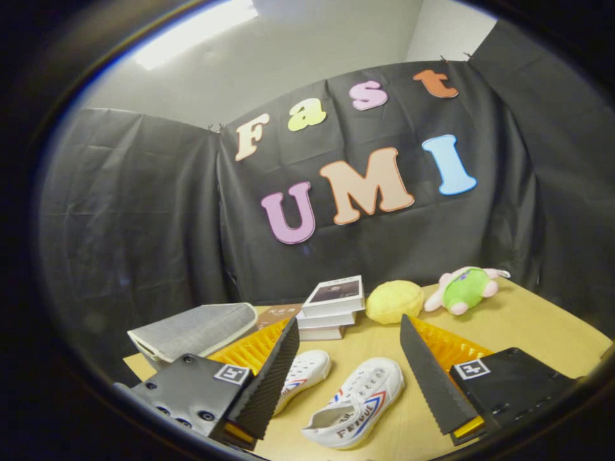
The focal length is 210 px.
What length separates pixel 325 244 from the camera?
107.5 cm

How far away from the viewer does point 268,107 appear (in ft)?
4.29

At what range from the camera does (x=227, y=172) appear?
1386mm

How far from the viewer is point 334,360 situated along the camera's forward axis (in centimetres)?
39.5

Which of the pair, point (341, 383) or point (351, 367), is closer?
point (341, 383)

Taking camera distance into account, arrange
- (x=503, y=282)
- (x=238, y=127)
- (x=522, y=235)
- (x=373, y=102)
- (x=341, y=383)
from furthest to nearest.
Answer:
(x=238, y=127) > (x=373, y=102) > (x=522, y=235) > (x=503, y=282) > (x=341, y=383)

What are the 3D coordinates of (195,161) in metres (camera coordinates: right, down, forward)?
(-0.862, -0.583, 1.329)

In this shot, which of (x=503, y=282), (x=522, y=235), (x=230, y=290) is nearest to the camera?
(x=503, y=282)

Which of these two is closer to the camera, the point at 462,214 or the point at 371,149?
the point at 462,214

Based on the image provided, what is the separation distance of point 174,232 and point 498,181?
1670 mm

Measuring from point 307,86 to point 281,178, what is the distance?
2.700ft

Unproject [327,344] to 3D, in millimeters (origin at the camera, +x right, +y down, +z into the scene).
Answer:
(37, 350, 489)

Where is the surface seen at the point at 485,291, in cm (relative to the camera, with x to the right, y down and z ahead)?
(40.4, 16.5, 33.8)

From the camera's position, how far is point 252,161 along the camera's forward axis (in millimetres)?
1325

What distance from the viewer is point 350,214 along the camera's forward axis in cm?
100.5

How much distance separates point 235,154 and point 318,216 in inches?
35.02

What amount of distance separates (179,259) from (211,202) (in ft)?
1.66

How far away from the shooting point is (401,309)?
46.0 centimetres

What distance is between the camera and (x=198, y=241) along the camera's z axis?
1167mm

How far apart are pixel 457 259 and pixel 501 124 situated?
2.701 feet

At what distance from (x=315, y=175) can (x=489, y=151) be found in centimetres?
89.2

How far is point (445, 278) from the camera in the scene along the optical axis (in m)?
0.59

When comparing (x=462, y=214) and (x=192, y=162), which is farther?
(x=192, y=162)
